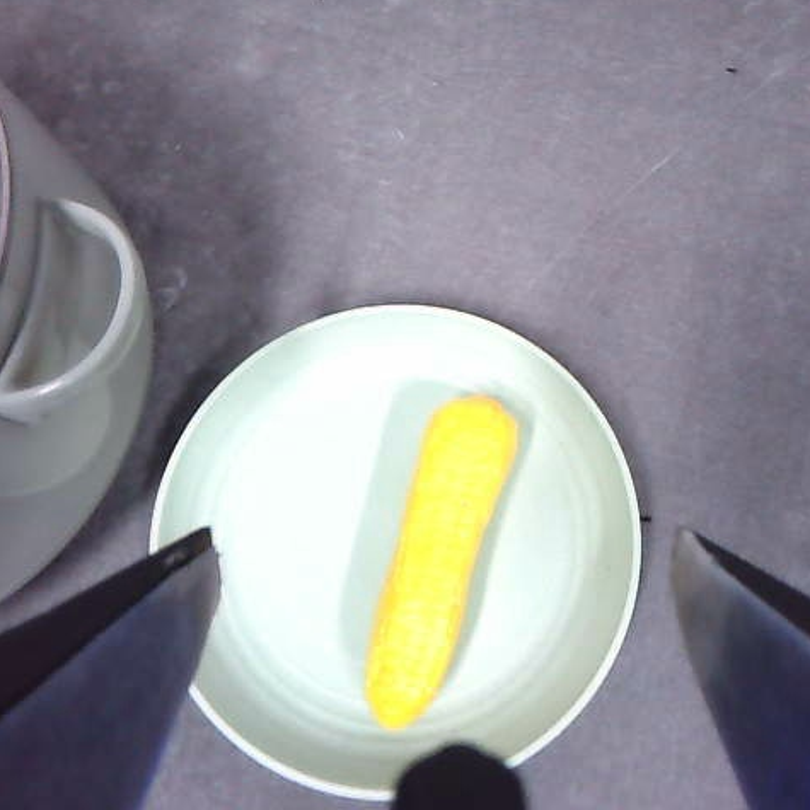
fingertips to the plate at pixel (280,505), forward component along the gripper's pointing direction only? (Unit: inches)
7.3 inches

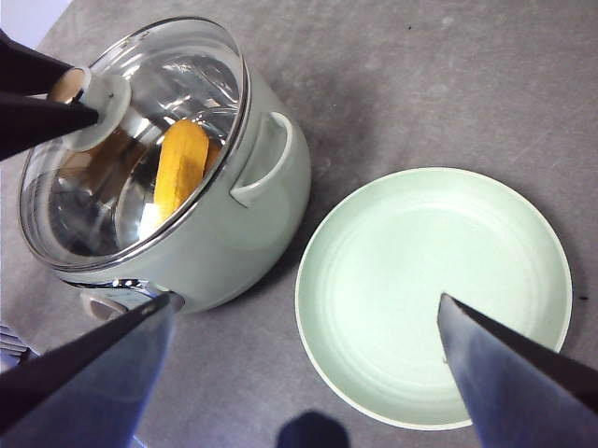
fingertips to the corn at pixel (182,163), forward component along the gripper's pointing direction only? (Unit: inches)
10.8 inches

